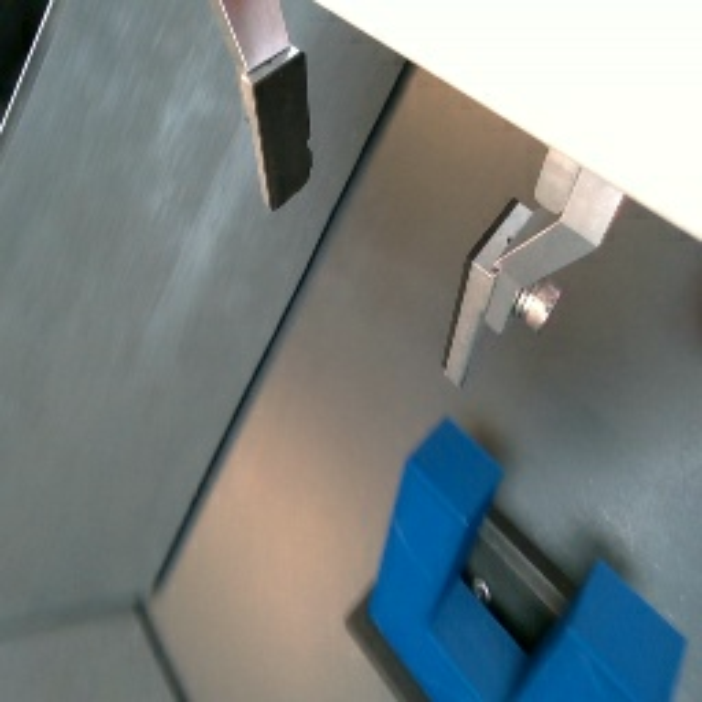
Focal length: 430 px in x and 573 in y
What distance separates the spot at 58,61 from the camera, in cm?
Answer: 28 cm
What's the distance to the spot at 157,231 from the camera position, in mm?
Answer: 304 mm
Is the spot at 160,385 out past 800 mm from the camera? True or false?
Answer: False
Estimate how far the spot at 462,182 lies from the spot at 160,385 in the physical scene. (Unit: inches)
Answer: 10 in
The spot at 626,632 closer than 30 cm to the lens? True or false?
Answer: True
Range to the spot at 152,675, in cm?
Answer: 33 cm
